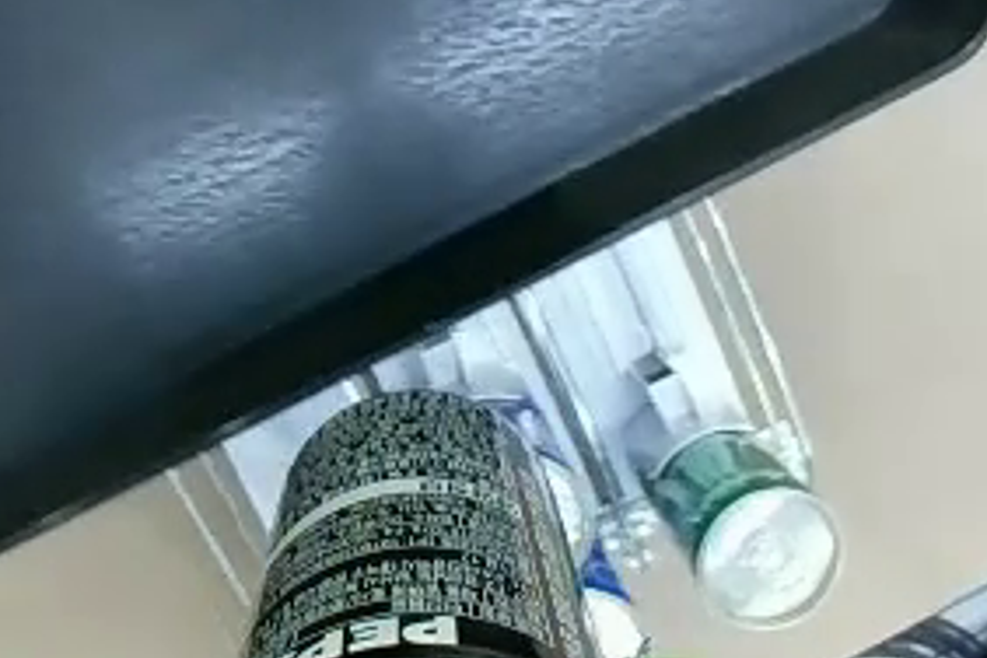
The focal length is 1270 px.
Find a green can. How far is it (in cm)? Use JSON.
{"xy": [761, 540], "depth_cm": 41.4}
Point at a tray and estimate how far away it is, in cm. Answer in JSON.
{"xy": [85, 152], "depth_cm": 37.8}
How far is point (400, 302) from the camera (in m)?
0.372
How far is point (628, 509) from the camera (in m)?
0.546
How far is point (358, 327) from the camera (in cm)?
37.2
